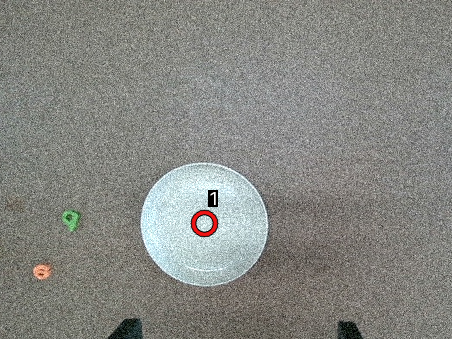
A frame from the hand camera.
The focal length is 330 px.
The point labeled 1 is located 38.7 cm from the end effector's fingertips.
